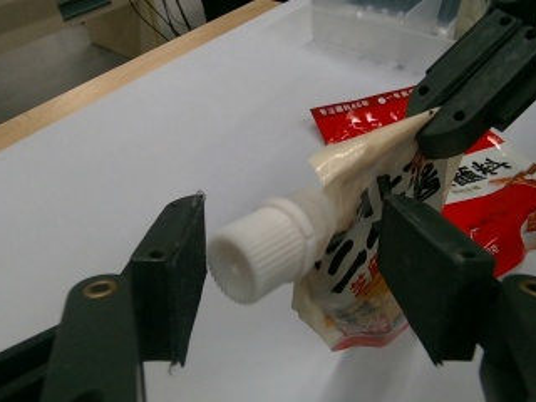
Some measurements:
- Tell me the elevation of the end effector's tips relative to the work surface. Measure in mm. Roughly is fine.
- About 138 mm
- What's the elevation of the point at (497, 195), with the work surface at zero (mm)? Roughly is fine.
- About 16 mm
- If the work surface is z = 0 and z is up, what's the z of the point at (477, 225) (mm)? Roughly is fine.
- About 20 mm
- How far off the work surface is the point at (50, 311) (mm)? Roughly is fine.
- About 0 mm
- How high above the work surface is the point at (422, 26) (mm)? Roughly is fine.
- About 44 mm
